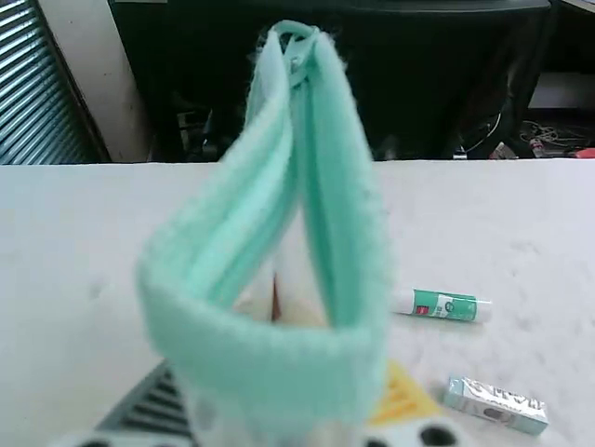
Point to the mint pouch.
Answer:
[271,364]

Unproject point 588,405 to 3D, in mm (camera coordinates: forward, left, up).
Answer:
(281, -195, -123)

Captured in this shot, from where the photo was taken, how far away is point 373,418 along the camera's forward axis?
0.374ft

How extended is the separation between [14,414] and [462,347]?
309mm

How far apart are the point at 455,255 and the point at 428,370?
13.4 cm

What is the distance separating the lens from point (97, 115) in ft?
4.075

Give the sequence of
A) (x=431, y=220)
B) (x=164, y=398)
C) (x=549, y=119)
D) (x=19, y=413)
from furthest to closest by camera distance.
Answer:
1. (x=549, y=119)
2. (x=431, y=220)
3. (x=19, y=413)
4. (x=164, y=398)

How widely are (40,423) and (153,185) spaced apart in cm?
27.5

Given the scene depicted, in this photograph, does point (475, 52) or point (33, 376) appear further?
point (475, 52)

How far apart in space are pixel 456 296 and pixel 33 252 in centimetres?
37.5

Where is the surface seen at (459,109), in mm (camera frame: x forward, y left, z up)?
(569, -218, 154)

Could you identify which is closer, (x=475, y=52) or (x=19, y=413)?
(x=19, y=413)

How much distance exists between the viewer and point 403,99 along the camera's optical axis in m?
0.545

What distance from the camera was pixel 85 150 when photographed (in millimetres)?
1220

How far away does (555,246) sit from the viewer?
411mm

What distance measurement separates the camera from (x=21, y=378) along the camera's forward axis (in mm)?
286

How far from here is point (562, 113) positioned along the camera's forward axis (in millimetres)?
2180

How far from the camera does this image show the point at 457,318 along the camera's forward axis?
1.077ft
